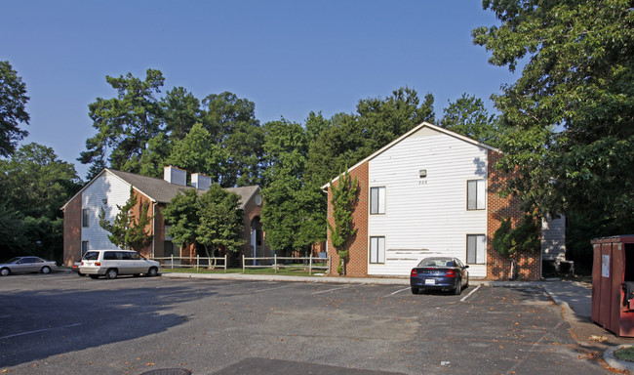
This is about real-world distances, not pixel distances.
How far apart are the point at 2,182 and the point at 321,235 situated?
34891mm

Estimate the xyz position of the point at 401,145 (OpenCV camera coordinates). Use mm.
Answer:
(4829, -2373, 26500)

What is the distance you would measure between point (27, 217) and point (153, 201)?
15.6 metres

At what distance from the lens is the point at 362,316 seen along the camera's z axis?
12008mm

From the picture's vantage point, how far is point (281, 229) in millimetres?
35406

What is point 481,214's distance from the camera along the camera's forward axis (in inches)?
949

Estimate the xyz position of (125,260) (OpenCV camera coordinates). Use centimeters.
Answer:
(-1114, 423, 2692)

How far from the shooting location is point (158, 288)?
20.4 metres

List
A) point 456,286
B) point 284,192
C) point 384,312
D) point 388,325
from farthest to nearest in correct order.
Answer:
point 284,192
point 456,286
point 384,312
point 388,325

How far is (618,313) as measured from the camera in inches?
348

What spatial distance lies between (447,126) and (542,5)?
32.4 metres

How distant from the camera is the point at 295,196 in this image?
35406mm

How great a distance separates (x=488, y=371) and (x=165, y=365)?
194 inches

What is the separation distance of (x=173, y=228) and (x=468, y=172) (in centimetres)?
2217

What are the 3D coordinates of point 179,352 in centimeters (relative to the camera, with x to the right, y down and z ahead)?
(-243, 291, 820)

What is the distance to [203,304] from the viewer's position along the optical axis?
14844mm

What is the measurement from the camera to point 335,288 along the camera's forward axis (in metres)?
19.9

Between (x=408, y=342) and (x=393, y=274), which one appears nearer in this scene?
(x=408, y=342)

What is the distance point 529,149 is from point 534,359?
27.1ft

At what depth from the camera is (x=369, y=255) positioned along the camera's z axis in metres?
27.0

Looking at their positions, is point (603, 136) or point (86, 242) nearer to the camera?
point (603, 136)

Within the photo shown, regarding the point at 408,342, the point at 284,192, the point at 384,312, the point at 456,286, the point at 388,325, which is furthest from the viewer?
the point at 284,192

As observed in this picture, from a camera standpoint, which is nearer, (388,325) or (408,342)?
(408,342)
